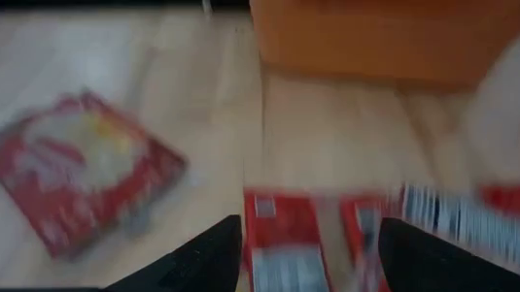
- How does the arm need to move the fingertips, in the gripper frame, to reach the bag located at (285, 281)? I need it in mm.
- Left 11mm, down 48mm, forward 34mm
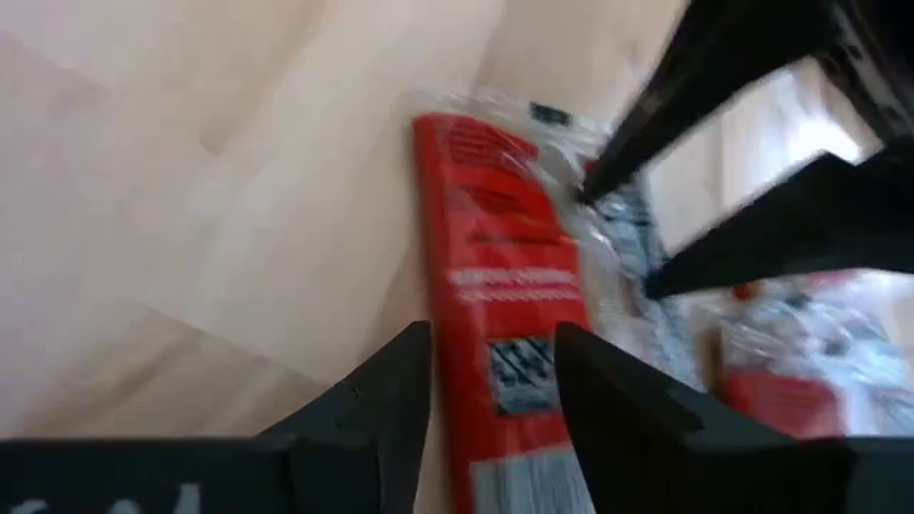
- How does the arm need to move the fingertips, in the gripper frame, to reach the red bag located at (491, 271)? I need it in mm.
- Left 1mm, up 13mm, forward 9mm
